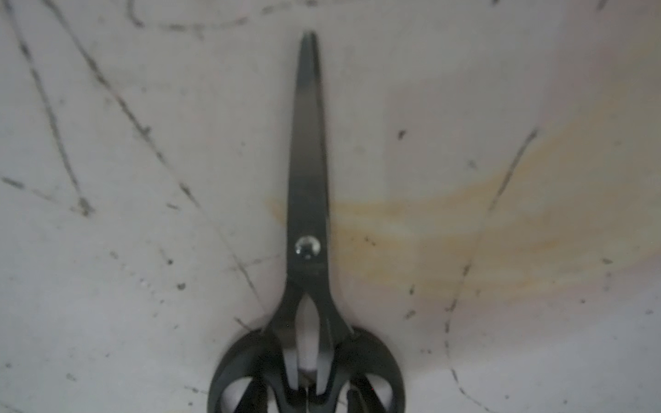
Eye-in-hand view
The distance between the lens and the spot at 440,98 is 6.4 centimeters.
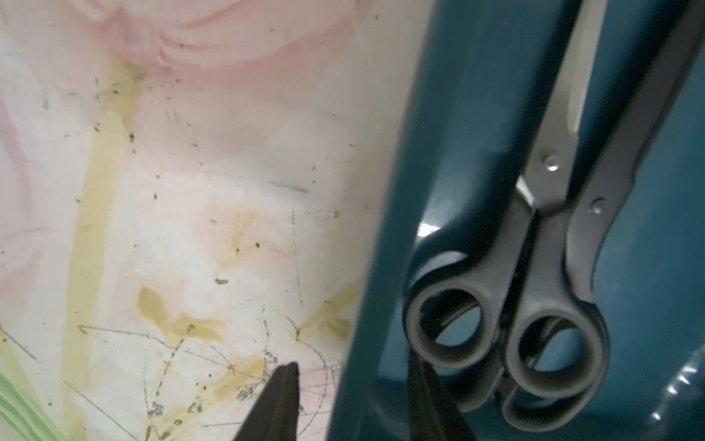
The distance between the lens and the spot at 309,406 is 18.1 centimeters.
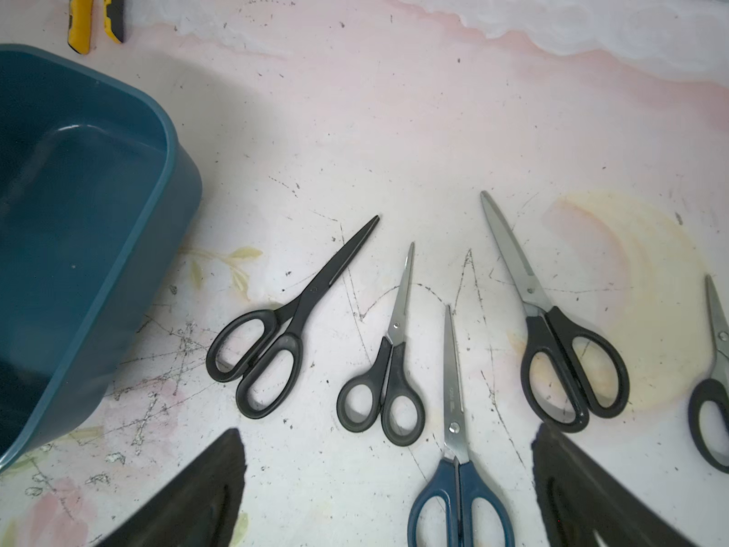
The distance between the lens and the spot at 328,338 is 24.7 centimeters.
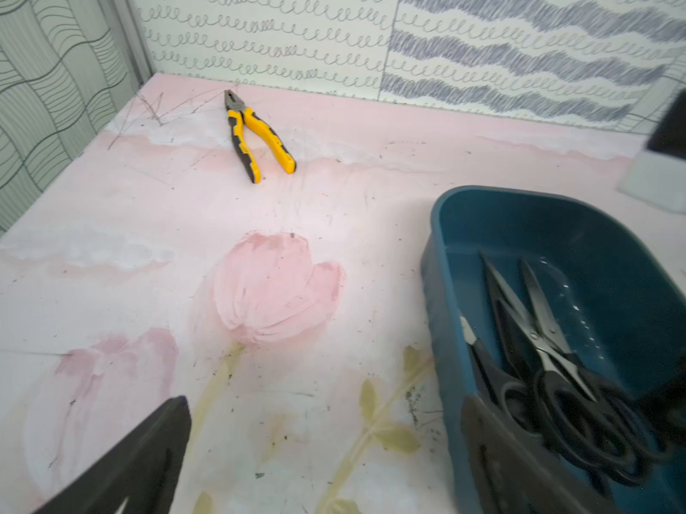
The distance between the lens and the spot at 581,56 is 44.0 centimeters.
